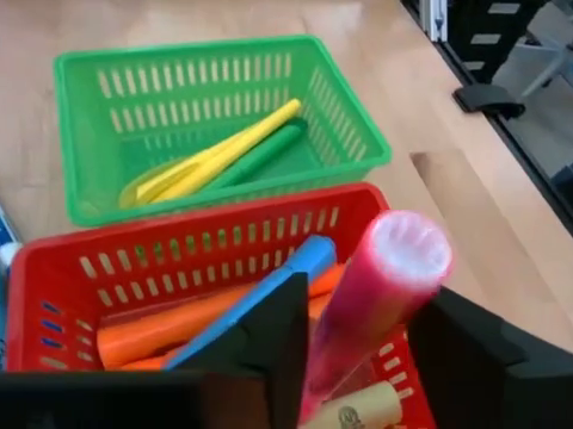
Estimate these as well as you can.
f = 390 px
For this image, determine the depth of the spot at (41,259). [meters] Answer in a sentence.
The spot at (41,259) has a depth from the camera of 0.149 meters.
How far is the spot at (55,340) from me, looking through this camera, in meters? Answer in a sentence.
The spot at (55,340) appears at a camera distance of 0.150 meters.
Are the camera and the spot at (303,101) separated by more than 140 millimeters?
yep
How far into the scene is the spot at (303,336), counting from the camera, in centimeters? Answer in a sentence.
The spot at (303,336) lies at roughly 8.9 centimeters from the camera.
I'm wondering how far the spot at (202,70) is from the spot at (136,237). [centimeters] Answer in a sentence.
distance from the spot at (136,237) to the spot at (202,70) is roughly 12.6 centimeters
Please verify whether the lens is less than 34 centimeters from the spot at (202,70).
yep
